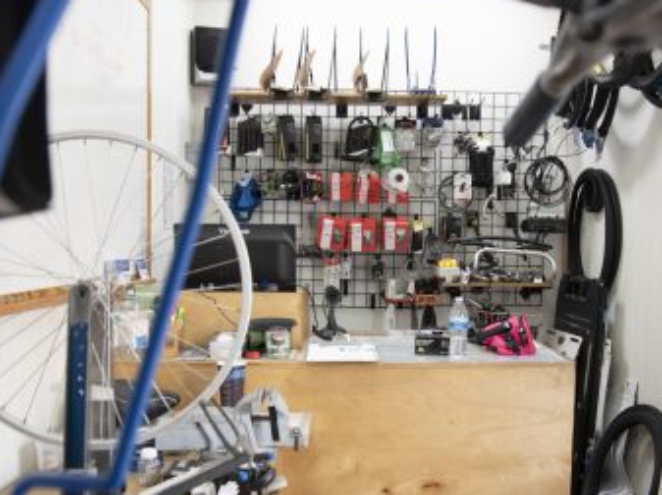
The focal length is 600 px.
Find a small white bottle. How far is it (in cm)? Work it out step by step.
Location: (458, 329)
Edge pixels: (456, 358), (458, 297)
Span in pixels = √((458 - 456)² + (358 - 297)²) = 61 px
True span ≈ 20.5 cm
Distance = focal length × true span / span in pixels = 600 × 20.5 / 61 = 201.6 cm
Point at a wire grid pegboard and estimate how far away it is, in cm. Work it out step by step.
Location: (417, 205)
Edge pixels: (220, 169), (527, 205)
Span in pixels = √((527 - 220)² + (205 - 169)²) = 309 px
True span ≈ 137.9 cm
Distance = focal length × true span / span in pixels = 600 × 137.9 / 309 = 267.8 cm
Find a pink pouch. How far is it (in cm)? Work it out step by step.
Location: (509, 336)
Edge pixels: (476, 338), (533, 336)
Span in pixels = √((533 - 476)² + (338 - 336)²) = 57 px
True span ≈ 19.2 cm
Distance = focal length × true span / span in pixels = 600 × 19.2 / 57 = 202.1 cm
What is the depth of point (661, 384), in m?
2.119
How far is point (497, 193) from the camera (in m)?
2.678
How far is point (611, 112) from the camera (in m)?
2.358
